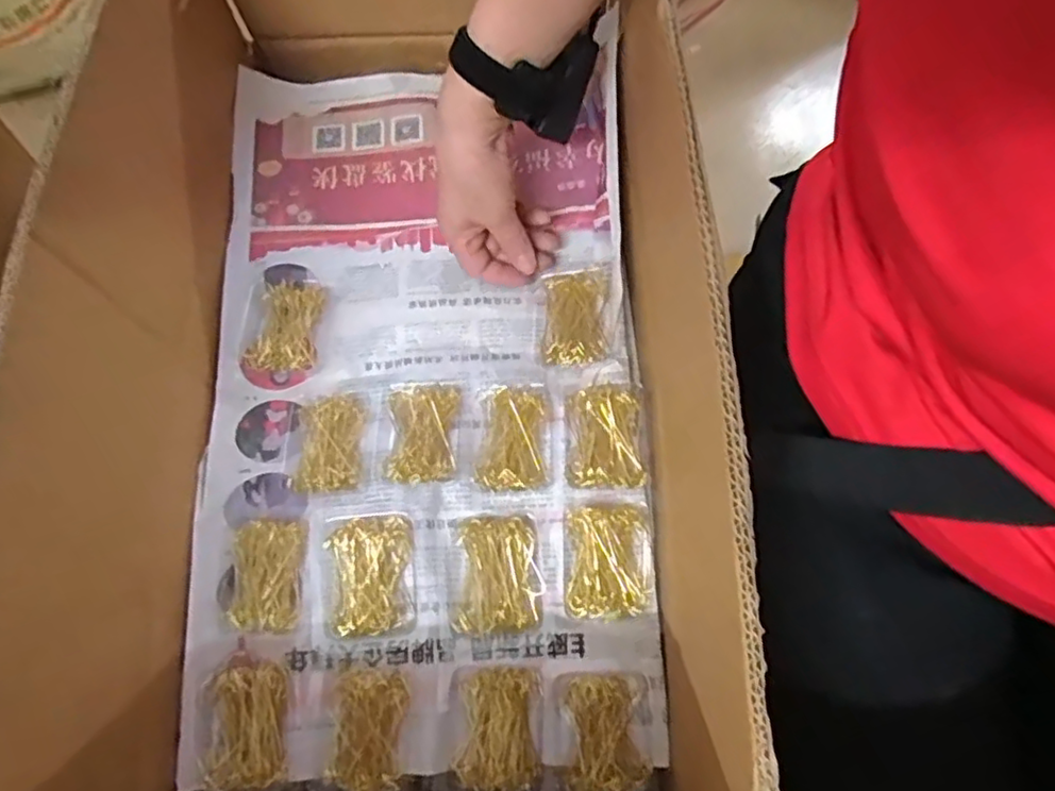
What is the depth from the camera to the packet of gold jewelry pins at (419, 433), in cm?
47.0
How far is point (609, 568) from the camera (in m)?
0.431
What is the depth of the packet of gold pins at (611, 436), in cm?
46.1
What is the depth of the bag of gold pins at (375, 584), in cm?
43.9
